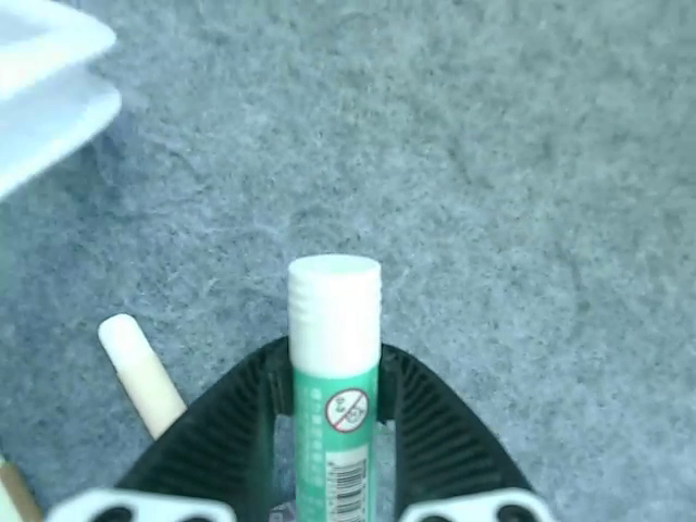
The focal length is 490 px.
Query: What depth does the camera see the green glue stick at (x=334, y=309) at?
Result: about 111 millimetres
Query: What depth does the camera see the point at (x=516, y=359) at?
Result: about 161 millimetres
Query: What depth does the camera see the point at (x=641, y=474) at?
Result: about 167 millimetres
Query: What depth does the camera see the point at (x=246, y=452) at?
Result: about 90 millimetres
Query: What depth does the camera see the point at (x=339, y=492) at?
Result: about 117 millimetres
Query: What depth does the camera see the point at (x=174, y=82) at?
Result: about 153 millimetres
